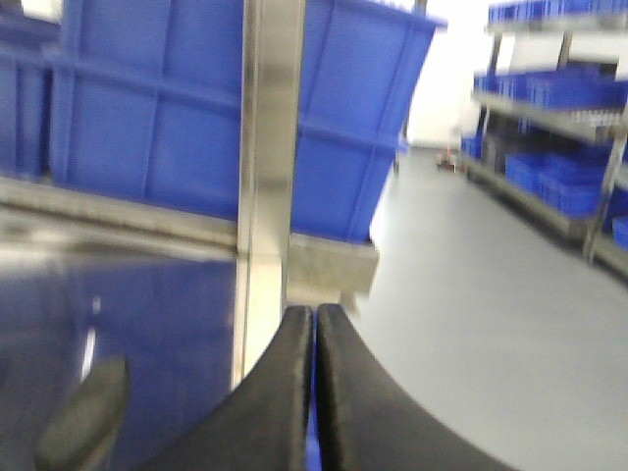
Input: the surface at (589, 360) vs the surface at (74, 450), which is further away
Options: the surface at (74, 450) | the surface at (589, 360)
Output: the surface at (589, 360)
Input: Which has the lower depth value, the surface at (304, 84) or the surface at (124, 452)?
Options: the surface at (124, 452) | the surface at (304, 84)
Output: the surface at (124, 452)
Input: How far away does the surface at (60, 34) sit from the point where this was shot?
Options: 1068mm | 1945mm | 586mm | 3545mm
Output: 586mm
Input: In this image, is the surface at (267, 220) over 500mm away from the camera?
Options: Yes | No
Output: Yes
